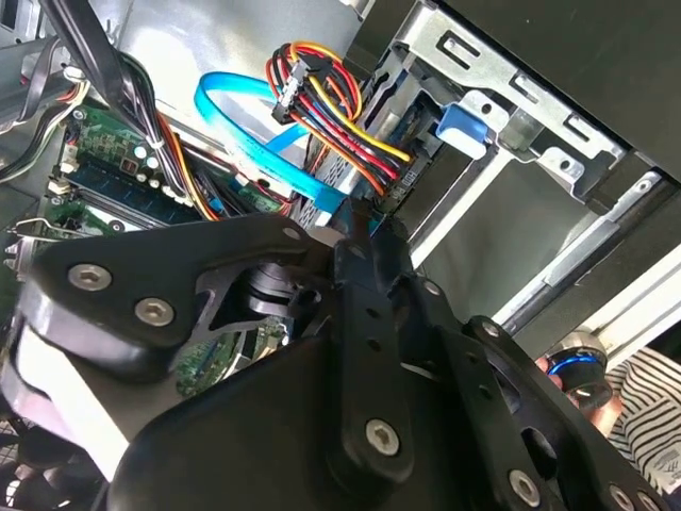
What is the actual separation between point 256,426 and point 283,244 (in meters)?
0.050

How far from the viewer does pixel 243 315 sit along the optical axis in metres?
0.104

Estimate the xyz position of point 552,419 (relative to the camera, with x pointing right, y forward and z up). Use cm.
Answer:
(4.8, 9.4, -3.7)

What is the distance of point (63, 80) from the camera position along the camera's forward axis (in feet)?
0.770

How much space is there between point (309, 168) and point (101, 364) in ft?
0.626

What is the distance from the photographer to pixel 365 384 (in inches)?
2.79

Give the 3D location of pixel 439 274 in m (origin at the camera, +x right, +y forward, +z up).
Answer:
(0.065, 0.270, -0.013)

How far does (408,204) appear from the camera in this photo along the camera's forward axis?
0.158m

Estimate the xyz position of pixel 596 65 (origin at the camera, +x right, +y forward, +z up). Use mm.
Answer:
(69, 111, 50)

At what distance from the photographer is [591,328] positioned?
0.405m

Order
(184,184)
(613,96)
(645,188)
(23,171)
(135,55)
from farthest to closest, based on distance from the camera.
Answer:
(23,171)
(135,55)
(184,184)
(645,188)
(613,96)

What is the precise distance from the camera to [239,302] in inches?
4.14

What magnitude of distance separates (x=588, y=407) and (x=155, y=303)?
42.7cm

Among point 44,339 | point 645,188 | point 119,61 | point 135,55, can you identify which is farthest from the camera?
point 135,55

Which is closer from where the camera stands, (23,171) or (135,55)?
(135,55)

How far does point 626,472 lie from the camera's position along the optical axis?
0.084 meters

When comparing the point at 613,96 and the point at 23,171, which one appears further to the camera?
the point at 23,171

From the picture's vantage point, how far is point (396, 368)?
7.8 centimetres

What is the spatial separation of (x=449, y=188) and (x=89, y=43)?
0.467 ft

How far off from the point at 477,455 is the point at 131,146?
0.289 metres

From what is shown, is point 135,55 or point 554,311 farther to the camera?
point 135,55

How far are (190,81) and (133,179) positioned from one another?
78mm

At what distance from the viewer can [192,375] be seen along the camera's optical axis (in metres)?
0.376
